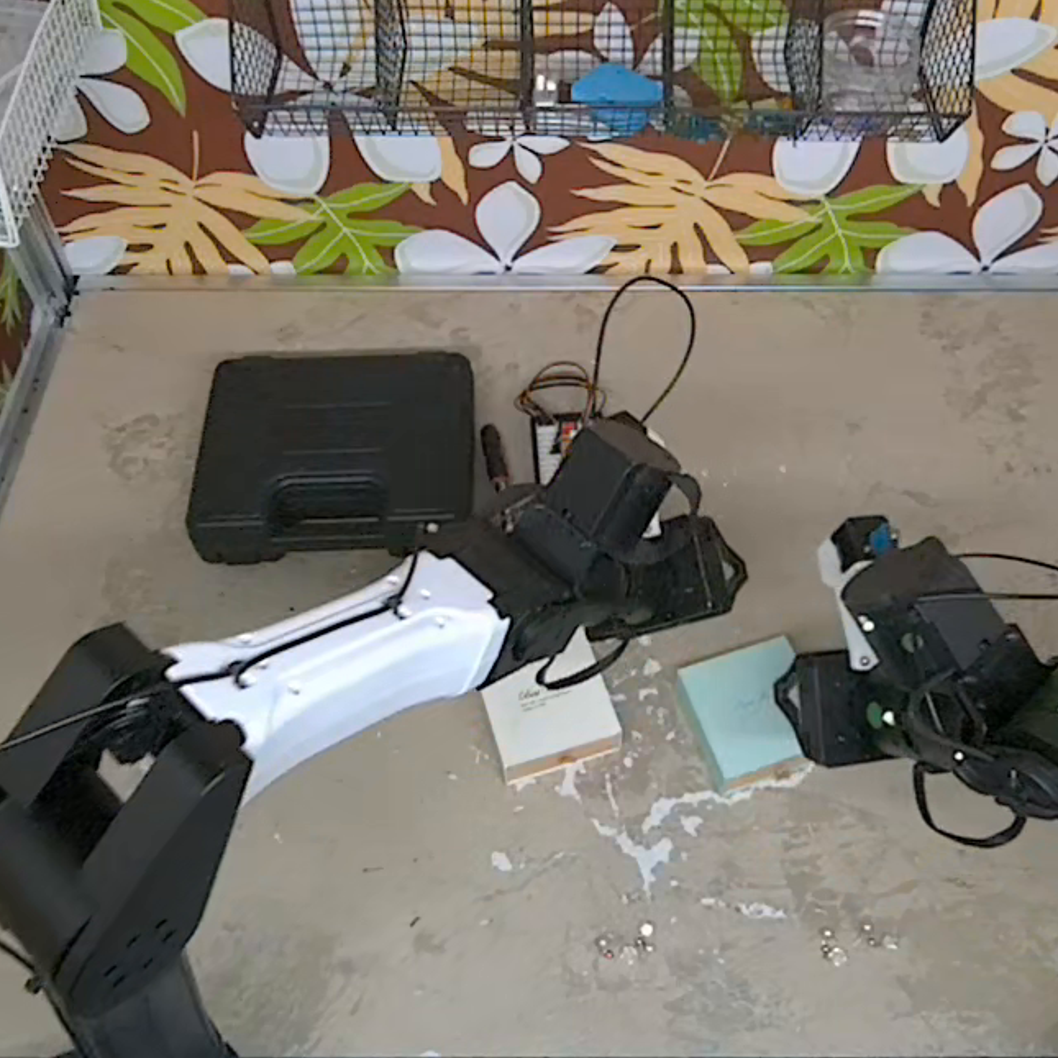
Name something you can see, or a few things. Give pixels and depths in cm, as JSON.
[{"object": "black wire basket", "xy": [415, 5], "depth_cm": 100.7}, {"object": "blue object in basket", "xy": [622, 97], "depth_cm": 96.5}, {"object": "black plastic tool case", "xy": [299, 450], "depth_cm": 103.5}]
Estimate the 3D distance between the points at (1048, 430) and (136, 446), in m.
0.852
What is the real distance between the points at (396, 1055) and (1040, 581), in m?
0.628
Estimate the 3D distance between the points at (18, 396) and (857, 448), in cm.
82.2
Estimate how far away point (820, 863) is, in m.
0.872
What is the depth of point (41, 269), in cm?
122.5
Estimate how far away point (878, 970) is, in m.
0.827
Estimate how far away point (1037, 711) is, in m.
0.582
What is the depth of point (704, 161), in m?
1.167
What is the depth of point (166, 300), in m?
1.250
